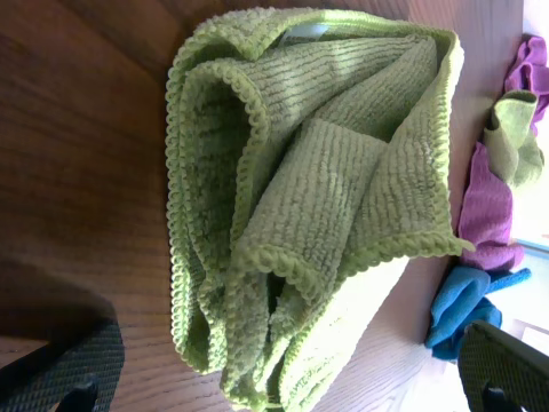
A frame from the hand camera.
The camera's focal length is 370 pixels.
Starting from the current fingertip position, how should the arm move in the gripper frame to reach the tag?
right: 0.6cm; up: 7.0cm; forward: 4.6cm
